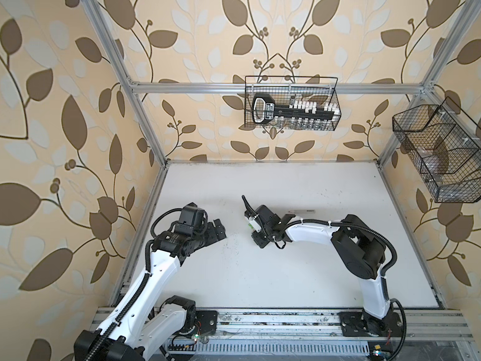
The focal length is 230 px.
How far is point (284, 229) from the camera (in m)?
0.67
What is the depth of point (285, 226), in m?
0.68
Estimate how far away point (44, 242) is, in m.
0.59
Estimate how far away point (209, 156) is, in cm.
126.7
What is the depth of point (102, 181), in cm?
81.2
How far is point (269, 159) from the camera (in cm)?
128.1
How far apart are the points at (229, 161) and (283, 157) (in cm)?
29.9
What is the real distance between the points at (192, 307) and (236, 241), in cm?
31.6
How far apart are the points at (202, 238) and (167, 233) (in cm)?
13.3
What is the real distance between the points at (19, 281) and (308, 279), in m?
0.82
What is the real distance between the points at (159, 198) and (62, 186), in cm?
48.0
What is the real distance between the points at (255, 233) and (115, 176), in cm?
58.6
